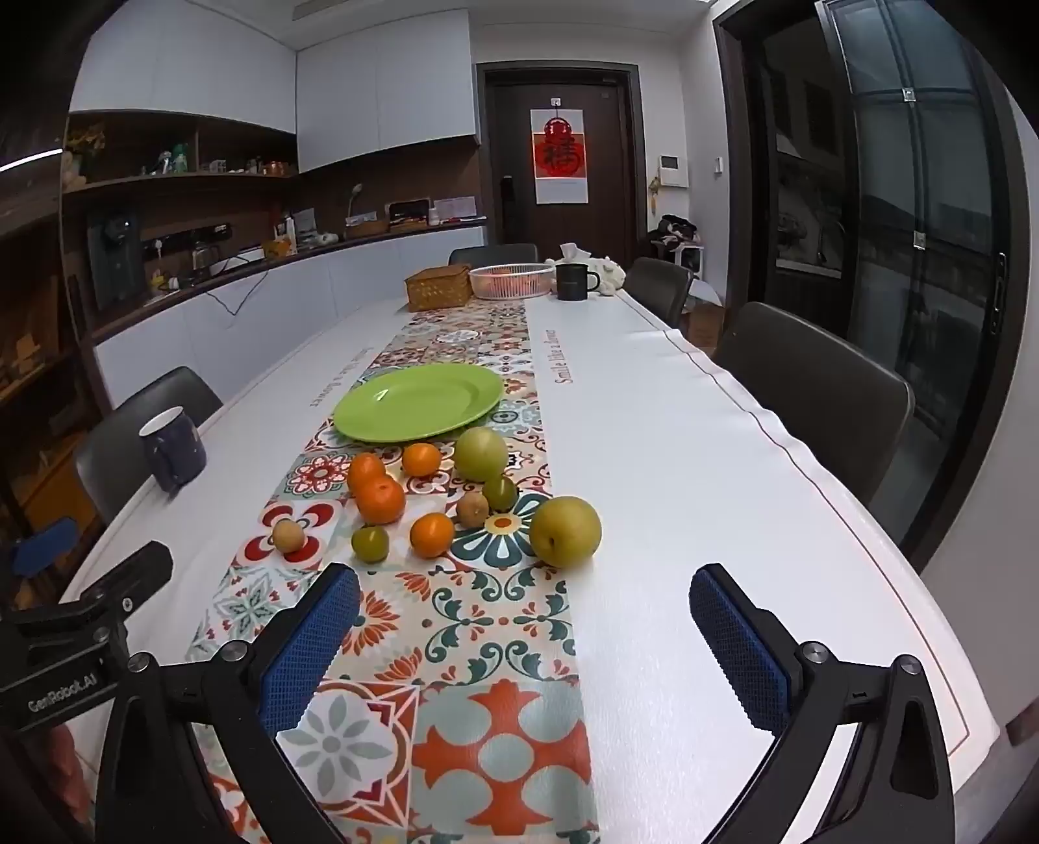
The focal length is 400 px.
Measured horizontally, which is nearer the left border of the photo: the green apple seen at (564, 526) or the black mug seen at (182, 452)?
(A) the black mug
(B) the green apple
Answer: (A)
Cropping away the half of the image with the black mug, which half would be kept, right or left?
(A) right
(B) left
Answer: (A)
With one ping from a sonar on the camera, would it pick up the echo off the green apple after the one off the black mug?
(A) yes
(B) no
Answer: (B)
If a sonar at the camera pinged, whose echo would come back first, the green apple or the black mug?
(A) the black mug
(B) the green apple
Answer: (B)
